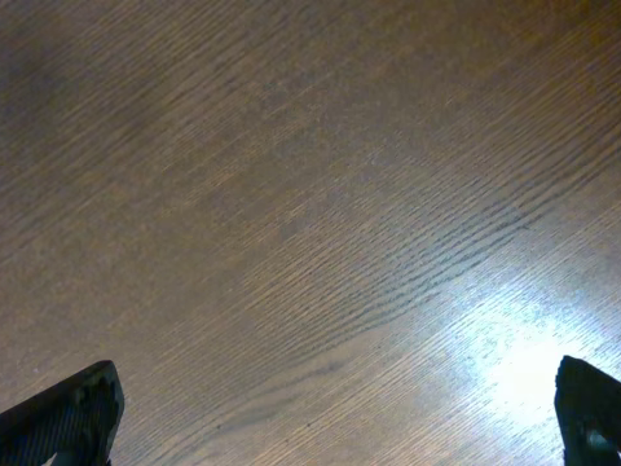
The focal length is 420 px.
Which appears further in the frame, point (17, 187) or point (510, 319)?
point (510, 319)

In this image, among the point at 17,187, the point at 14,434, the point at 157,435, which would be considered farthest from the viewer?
the point at 157,435

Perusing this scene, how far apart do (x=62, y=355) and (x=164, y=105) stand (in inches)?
6.24

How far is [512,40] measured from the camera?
0.245m

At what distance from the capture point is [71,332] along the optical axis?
25.0cm

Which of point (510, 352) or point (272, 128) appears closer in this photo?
point (272, 128)

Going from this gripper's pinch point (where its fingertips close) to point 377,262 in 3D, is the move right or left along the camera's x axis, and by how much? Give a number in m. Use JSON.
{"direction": "right", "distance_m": 0.038}

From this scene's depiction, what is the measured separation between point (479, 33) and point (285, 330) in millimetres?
213

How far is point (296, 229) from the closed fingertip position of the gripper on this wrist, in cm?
16.1

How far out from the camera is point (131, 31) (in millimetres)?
231

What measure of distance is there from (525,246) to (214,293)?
19.7 cm

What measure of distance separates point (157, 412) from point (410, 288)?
174mm

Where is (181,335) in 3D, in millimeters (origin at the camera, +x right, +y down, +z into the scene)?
(-77, 62, 255)

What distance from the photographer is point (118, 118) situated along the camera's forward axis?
0.776ft

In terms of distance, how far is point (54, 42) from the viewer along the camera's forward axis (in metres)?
0.229

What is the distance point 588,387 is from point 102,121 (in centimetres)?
24.9

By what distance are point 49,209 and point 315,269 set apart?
0.155m

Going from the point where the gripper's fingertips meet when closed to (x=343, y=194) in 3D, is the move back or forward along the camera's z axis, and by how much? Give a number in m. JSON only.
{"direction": "forward", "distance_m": 0.155}

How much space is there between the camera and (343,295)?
0.258m

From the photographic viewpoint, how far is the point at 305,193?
24.9 cm

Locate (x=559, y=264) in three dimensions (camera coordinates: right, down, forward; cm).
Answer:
(16.1, 2.0, 26.5)

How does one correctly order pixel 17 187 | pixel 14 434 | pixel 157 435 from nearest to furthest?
1. pixel 14 434
2. pixel 17 187
3. pixel 157 435

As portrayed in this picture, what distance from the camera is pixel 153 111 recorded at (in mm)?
237

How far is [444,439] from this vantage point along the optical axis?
0.275m

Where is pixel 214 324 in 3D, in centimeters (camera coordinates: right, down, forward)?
(-5.8, 5.5, 25.5)

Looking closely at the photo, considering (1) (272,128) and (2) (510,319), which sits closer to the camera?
(1) (272,128)

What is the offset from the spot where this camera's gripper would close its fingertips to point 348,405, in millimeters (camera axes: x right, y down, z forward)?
(22, 76, 173)
